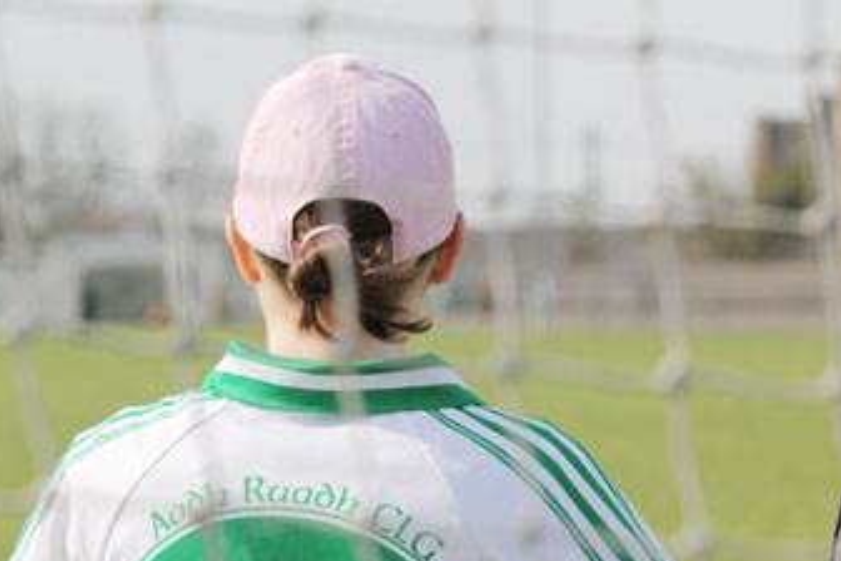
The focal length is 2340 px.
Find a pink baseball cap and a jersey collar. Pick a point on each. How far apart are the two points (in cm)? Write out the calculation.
Pink baseball cap: pixel (346, 156), depth ≈ 170.9 cm
Jersey collar: pixel (339, 384), depth ≈ 171.8 cm
Offset across the image ≈ 16.6 cm
Depth offset = 171.8 - 170.9 = 0.9 cm
Total distance = sqrt(offset across the image^2 + depth offset^2) = sqrt(16.6^2 + 0.9^2) = 16.6 cm
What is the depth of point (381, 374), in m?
1.717
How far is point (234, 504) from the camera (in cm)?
171.8
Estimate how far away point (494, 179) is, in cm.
215.0
